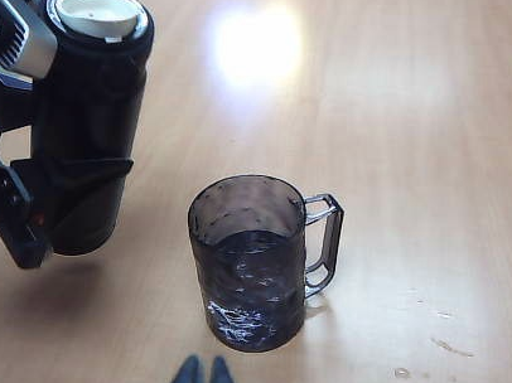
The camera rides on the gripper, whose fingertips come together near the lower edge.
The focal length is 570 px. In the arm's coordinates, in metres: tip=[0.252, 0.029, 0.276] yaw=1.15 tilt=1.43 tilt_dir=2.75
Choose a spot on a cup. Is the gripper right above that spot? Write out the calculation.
Cup: at (254, 279)
Where the gripper would land: below the image
Gap right in the image ≈ -0.015 m
Gap up in the image ≈ 0.188 m
Image right, in the arm's axes = (cos(yaw), sin(yaw)) = (cos(1.15), sin(1.15)) = (0.408, 0.913)
Image up, in the arm's axes = (-sin(yaw), cos(yaw)) = (-0.913, 0.408)
Move = gap right * image right + gap up * image up = -0.015 * (0.408, 0.913) + 0.188 * (-0.913, 0.408) = (-0.178, 0.063) m
Target = tip + move = (0.252, 0.029) + (-0.178, 0.063) = (0.074, 0.092) m
Distance to move = sqrt((-0.178)^2 + 0.063^2) = 0.189 m
Lined up (within 0.02 m)? 0.189 >= 0.02, so no
